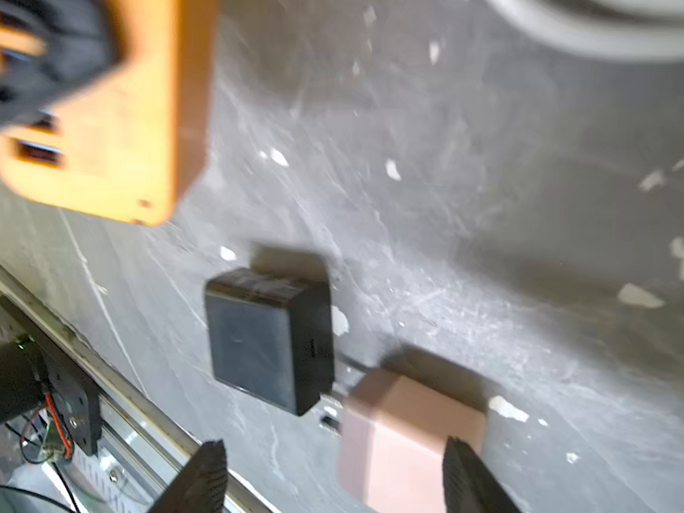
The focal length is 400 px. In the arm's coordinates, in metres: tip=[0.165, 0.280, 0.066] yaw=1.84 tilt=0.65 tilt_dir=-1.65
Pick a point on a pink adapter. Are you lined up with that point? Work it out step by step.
Pink adapter: pixel (403, 450)
Going straight down, the gripper lands at: (428, 346)
Gap right in the picture: about 0.004 m
Gap up in the picture: about -0.021 m
Picture right, in the arm's axes = (cos(yaw), sin(yaw)) = (cos(1.84), sin(1.84)) = (-0.266, 0.964)
Picture up, in the arm's axes = (-sin(yaw), cos(yaw)) = (-0.964, -0.266)
Move = gap right * picture right + gap up * picture up = 0.004 * (-0.266, 0.964) + (-0.021) * (-0.964, -0.266) = (0.019, 0.009) m
New position = tip + move = (0.165, 0.280) + (0.019, 0.009) = (0.184, 0.289) m
Length of the move = sqrt(0.019^2 + 0.009^2) = 0.021 m
Lined up (within 0.02 m)? 0.021 >= 0.02, so no
